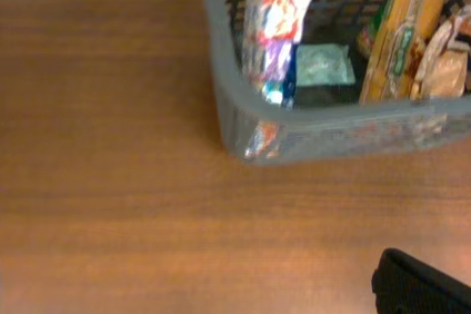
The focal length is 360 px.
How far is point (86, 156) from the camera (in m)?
0.551
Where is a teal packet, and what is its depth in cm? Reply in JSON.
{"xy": [323, 64], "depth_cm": 55.4}
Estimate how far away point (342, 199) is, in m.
0.553
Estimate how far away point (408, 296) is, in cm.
7.6
